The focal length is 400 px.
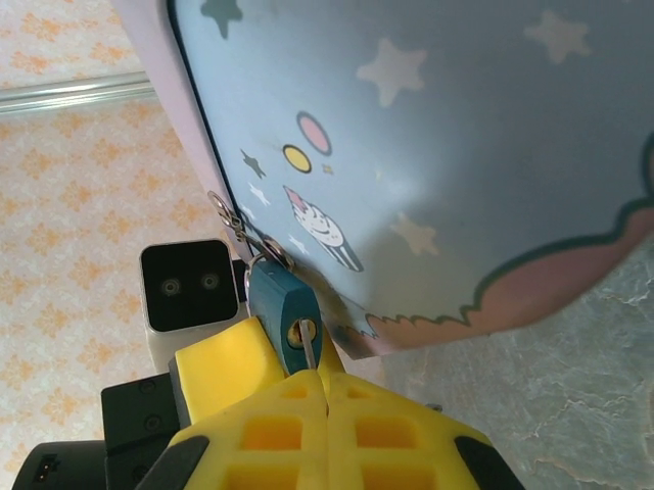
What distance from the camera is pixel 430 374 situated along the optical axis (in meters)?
0.409

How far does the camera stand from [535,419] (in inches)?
9.17

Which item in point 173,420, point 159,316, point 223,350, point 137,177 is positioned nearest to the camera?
point 223,350

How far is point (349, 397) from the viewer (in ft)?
0.255

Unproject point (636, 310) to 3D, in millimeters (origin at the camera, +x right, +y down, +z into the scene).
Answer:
(117, 26, 151)

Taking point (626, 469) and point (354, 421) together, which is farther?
point (626, 469)

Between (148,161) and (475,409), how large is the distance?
2.233 feet

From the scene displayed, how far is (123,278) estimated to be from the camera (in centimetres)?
69.7

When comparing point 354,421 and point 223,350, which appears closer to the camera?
point 354,421

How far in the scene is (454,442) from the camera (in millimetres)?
62

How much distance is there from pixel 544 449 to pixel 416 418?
214mm

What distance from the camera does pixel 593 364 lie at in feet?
0.589

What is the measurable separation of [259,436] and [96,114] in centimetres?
83.9

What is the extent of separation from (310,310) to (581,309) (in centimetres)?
14.3

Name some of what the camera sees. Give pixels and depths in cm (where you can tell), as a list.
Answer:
- thin silver key [309, 350]: 10.1 cm
- pale-blue cartoon-printed tin [460, 153]
- small teal padlock [278, 301]: 9.8 cm

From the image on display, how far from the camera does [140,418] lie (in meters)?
0.151

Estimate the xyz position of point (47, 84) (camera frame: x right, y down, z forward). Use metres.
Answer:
(-0.509, -0.283, 0.710)

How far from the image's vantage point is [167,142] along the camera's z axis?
0.747m
